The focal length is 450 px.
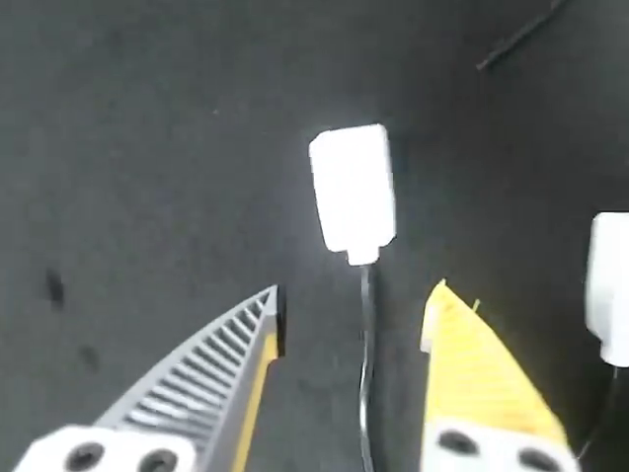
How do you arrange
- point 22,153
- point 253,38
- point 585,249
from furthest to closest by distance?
point 22,153 > point 253,38 > point 585,249

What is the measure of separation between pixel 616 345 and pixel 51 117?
0.283 m

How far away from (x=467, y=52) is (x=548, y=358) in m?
0.137

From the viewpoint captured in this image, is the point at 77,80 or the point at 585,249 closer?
the point at 585,249

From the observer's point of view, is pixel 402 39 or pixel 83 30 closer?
pixel 402 39

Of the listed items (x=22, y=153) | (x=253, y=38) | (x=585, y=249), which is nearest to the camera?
(x=585, y=249)

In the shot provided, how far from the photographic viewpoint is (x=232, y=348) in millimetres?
102

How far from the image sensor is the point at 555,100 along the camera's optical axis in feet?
0.633

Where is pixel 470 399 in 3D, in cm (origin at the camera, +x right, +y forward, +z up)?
(3.0, 8.8, -3.1)

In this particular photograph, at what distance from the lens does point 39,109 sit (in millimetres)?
244

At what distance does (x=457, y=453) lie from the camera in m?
0.073

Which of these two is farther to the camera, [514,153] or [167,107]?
[167,107]

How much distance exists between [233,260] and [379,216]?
0.079 metres

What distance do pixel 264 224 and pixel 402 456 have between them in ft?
0.409

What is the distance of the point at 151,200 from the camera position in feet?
0.759

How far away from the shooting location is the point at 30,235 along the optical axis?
9.73 inches

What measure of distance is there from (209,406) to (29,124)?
231mm

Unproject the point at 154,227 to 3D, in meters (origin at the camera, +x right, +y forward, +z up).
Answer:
(-0.083, 0.231, 0.004)

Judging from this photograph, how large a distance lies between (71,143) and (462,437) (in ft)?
0.791

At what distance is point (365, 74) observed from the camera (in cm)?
20.8

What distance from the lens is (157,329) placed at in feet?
0.762

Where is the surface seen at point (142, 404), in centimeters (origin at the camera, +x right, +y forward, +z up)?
(-3.2, 8.5, -3.2)

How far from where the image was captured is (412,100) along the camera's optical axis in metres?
0.204
